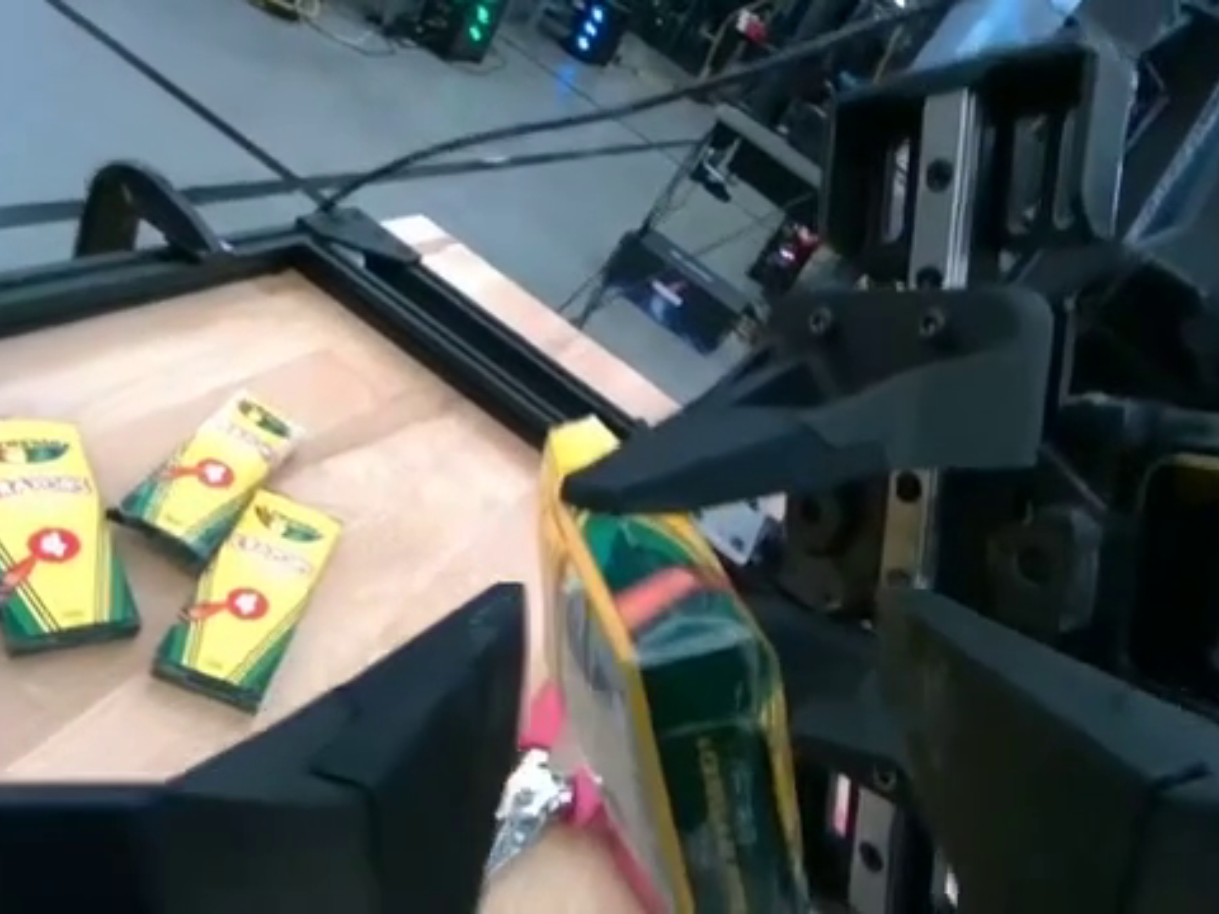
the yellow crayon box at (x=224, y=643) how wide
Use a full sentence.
A gripper closing on the yellow crayon box at (x=224, y=643) needs an opening of about 4 cm.
